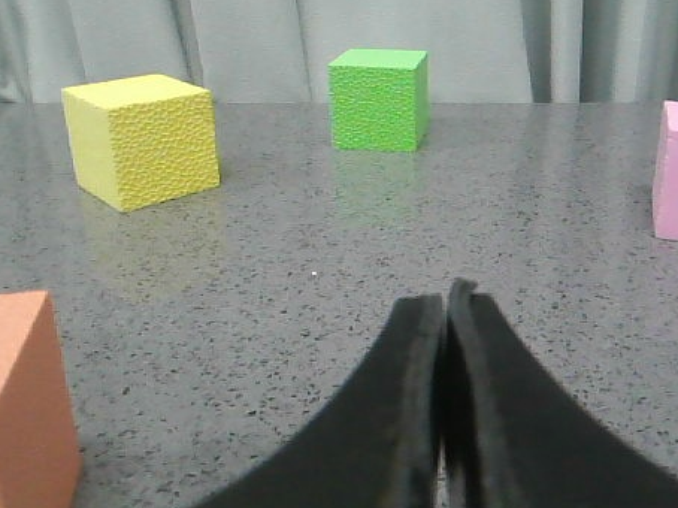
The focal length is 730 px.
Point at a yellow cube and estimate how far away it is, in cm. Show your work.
Location: (142, 139)
Endpoints: (71, 154), (215, 130)
Size in pixels = √((215 − 71)² + (154 − 130)²) = 146 px
Actual size ≈ 8.5 cm
Depth = focal length × actual size ÷ size in pixels = 730 × 8.5 ÷ 146 = 42.5 cm
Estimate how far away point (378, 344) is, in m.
0.102
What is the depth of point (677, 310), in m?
0.315
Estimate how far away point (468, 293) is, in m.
0.121
